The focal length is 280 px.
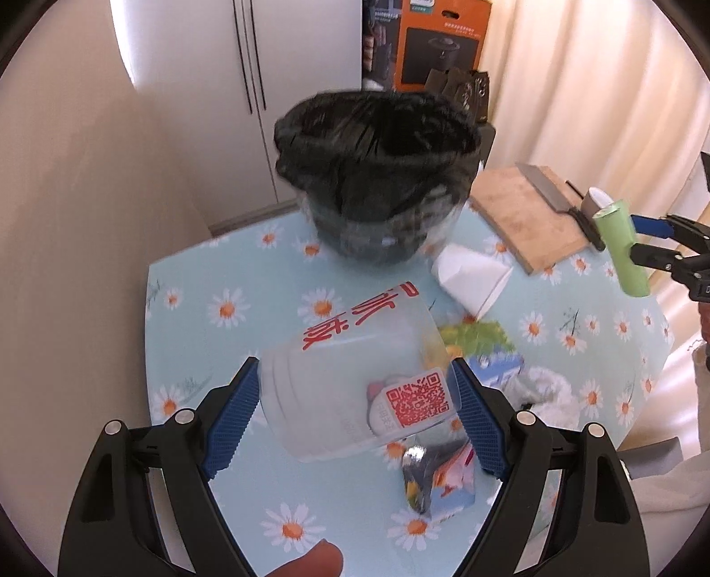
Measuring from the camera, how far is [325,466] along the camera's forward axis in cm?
24.7

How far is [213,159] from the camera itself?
1.08 meters

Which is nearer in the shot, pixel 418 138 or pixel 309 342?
pixel 309 342

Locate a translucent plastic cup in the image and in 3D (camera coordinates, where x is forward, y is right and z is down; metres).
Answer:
[355, 378], at (0.090, 0.000, 0.030)

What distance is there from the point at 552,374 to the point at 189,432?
0.30 metres

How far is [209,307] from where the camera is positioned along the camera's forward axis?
34.7 centimetres

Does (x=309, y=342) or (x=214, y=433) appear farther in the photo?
(x=309, y=342)

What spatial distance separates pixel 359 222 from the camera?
280 millimetres

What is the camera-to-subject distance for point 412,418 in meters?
0.09

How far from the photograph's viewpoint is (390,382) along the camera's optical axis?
9.0cm

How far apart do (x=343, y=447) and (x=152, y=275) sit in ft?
1.48

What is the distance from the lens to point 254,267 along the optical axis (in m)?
0.38

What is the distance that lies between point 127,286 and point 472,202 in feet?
2.05

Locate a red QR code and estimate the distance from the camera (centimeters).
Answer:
(418, 399), 9.0 centimeters

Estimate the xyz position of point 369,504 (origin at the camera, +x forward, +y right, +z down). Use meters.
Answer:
(0.223, 0.016, 0.225)

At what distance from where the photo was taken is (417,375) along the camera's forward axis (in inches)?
3.60

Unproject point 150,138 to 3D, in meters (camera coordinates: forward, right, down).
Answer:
(0.515, -0.559, -0.409)

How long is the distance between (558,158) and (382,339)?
3.613 feet

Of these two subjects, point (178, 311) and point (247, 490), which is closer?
point (247, 490)
